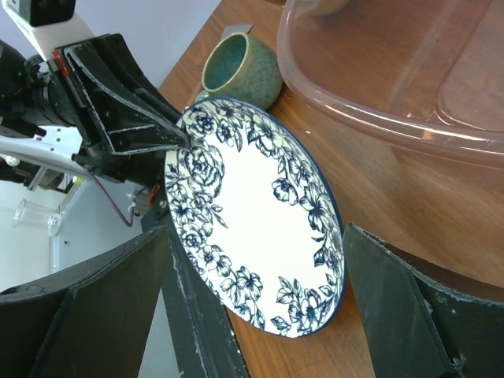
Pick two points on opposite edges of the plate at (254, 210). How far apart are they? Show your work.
Actual span ~ 20.6 cm
Opposite edges: (198, 102), (313, 331)
Apparent span = sqrt((313 - 198)**2 + (331 - 102)**2) = 256 px
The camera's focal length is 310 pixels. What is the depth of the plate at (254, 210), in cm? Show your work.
Distance = focal length * actual span / apparent span = 310 * 20.6 / 256 = 24.9 cm
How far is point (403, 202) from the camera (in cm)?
29.9
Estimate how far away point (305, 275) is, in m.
0.249
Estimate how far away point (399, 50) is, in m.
0.348
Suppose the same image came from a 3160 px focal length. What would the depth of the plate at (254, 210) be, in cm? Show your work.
Distance = focal length * actual span / apparent span = 3160 * 20.6 / 256 = 254.3 cm
